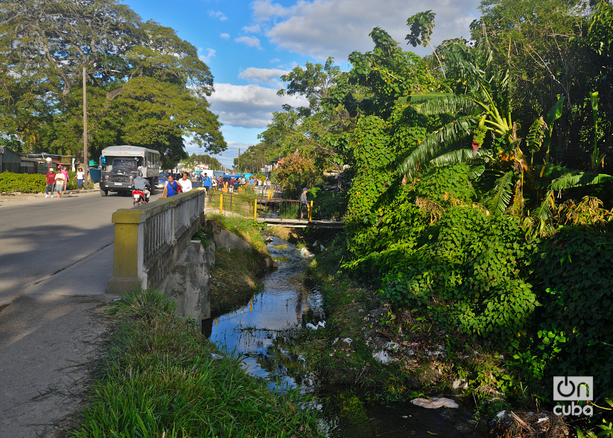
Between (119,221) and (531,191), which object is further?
(531,191)

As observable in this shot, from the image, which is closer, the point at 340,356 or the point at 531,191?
the point at 340,356

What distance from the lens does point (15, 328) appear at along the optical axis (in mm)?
4949

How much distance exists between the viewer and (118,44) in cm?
4769

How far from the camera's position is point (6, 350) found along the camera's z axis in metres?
4.39

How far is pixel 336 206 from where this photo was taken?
22562mm

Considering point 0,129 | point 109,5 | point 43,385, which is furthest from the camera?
point 109,5

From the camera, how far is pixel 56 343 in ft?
15.1

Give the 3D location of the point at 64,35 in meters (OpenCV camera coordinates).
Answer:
(-23.66, -18.00, 43.28)

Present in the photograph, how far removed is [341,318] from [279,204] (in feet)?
59.5

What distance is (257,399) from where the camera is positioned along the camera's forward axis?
4641 mm

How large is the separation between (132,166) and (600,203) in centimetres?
2734

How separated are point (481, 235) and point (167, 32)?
52.1m

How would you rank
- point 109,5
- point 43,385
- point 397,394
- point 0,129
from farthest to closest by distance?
1. point 109,5
2. point 0,129
3. point 397,394
4. point 43,385

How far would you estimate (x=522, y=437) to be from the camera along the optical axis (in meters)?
6.96

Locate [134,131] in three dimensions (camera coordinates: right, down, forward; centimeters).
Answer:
(-1698, -858, 4356)

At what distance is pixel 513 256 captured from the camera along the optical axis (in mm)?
9180

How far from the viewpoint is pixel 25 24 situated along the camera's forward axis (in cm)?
4028

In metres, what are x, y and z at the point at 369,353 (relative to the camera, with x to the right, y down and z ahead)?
(1.37, 2.95, 9.70)

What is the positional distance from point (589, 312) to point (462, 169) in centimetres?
566

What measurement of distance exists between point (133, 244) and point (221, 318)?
24.0ft

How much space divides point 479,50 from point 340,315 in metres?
9.20

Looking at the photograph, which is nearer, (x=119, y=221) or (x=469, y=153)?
(x=119, y=221)
